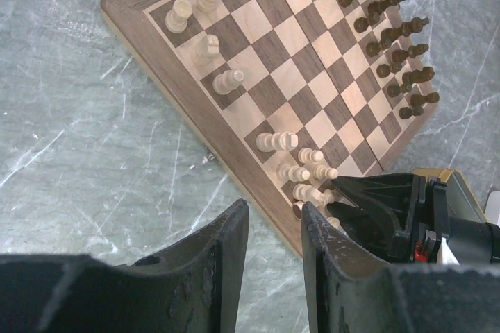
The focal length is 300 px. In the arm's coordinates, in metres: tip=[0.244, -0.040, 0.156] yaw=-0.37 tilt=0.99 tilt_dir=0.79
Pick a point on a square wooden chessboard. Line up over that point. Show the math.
Square wooden chessboard: pixel (310, 93)
Spot straight below the gripper: (196, 184)
Offset right in the image ~ 0.107 m
Offset up in the image ~ 0.092 m
Image right, in the arm's axes = (cos(yaw), sin(yaw)) = (cos(-0.37), sin(-0.37)) = (0.932, -0.362)
Image up, in the arm's axes = (-sin(yaw), cos(yaw)) = (0.362, 0.932)
Move = offset right * image right + offset up * image up = 0.107 * (0.932, -0.362) + 0.092 * (0.362, 0.932) = (0.133, 0.047) m
Target = tip + move = (0.244, -0.040) + (0.133, 0.047) = (0.377, 0.007) m
Distance to move = sqrt(0.133**2 + 0.047**2) = 0.141 m
Lined up before the move (within 0.02 m)? 0.141 >= 0.02, so no
